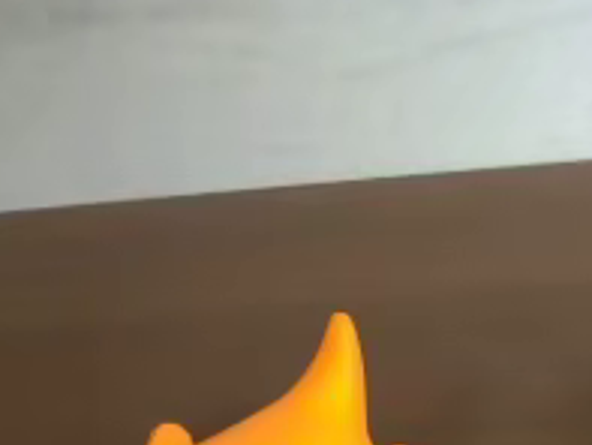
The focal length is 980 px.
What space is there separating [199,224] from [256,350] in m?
0.152

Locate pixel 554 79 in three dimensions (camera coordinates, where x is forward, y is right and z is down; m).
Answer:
(0.597, 0.152, -0.083)

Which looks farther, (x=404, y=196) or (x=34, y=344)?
(x=404, y=196)

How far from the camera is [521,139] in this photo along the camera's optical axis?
612 millimetres

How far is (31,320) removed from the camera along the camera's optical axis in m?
0.503

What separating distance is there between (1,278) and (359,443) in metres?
0.310

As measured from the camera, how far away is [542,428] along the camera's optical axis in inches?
15.19

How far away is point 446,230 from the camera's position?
55.0 centimetres

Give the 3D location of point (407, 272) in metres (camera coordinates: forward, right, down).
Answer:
(0.511, 0.057, 0.027)

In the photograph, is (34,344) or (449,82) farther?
(449,82)

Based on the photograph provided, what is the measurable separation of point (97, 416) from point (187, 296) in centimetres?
10.7

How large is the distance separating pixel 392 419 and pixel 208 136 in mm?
267

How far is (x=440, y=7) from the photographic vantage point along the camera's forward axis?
0.579m

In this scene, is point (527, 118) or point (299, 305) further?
point (527, 118)

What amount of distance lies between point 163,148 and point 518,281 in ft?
0.794

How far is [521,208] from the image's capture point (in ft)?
1.853

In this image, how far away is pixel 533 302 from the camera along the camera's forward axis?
0.472 m

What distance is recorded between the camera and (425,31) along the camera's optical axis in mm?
585

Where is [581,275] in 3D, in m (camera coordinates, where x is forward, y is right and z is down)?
(0.492, 0.141, 0.027)

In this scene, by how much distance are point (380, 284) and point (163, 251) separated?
0.134 m

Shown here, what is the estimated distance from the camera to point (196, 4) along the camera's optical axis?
0.579 metres
